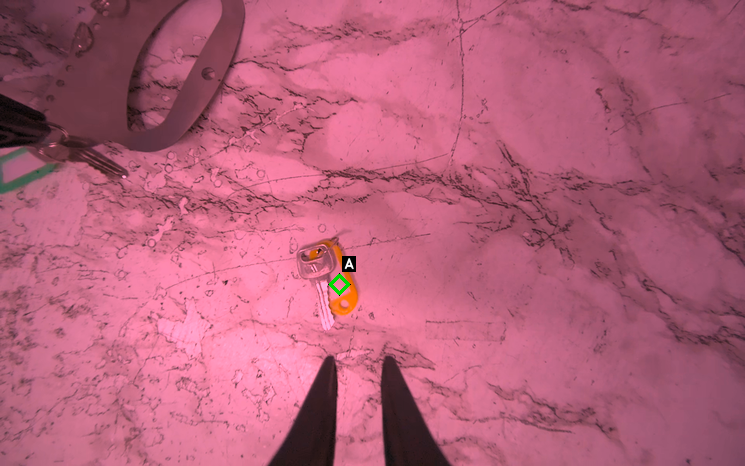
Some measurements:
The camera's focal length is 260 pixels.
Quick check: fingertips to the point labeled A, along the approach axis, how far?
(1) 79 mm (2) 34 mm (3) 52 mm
1
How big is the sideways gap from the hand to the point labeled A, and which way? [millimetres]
left: 13 mm
